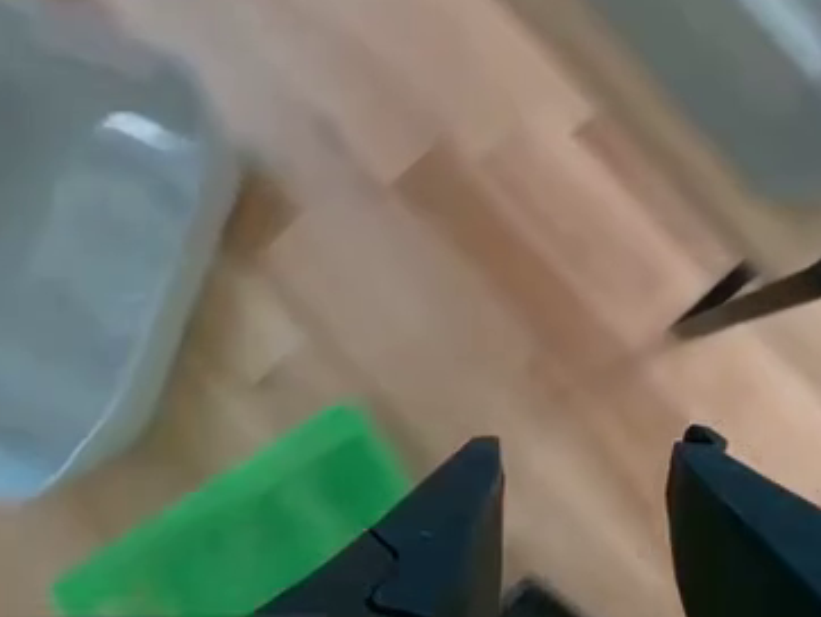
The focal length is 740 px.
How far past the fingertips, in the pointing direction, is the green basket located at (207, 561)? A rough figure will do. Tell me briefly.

Something like 21 cm.

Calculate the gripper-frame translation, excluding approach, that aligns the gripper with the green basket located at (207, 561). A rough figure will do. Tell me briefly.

Just 17 cm to the left and 18 cm down.

